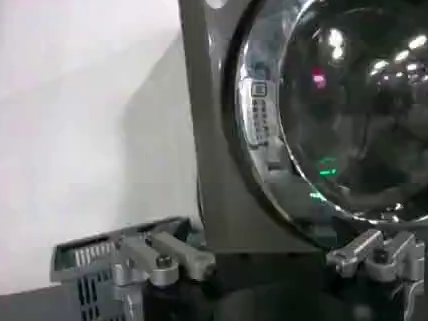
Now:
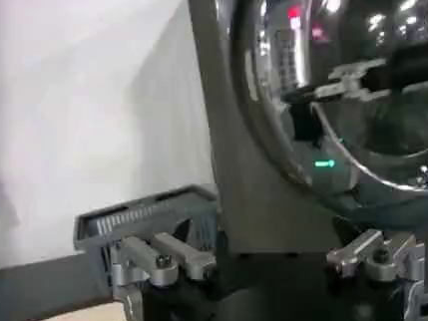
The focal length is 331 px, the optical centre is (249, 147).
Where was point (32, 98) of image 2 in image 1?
[19, 123]
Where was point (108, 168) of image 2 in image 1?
[91, 197]
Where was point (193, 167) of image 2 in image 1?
[177, 200]
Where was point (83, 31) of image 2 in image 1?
[77, 61]
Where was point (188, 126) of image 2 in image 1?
[175, 157]
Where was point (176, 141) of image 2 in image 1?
[162, 171]
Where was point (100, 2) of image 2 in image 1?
[96, 34]
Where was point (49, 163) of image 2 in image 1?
[30, 190]
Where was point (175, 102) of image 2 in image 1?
[163, 133]
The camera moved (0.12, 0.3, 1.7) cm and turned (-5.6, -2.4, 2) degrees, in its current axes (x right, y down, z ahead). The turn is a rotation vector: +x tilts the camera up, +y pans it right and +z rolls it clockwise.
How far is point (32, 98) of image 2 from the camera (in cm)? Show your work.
Match in image 1: (19, 123)
Lens distortion: small
Corrected for the turn = (19, 123) rotated by (5.6, 2.4, -2) degrees = (35, 99)
Disparity in x = 35 - 32 = 3 px, too small to triangulate
Depth by eye: about 120.5 cm
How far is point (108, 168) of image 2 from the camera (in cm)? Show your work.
Match in image 1: (91, 197)
Lens distortion: small
Corrected for the turn = (91, 197) rotated by (5.6, 2.4, -2) degrees = (110, 169)
Disparity in x = 110 - 108 = 2 px, too small to triangulate
Depth by eye: about 127.3 cm
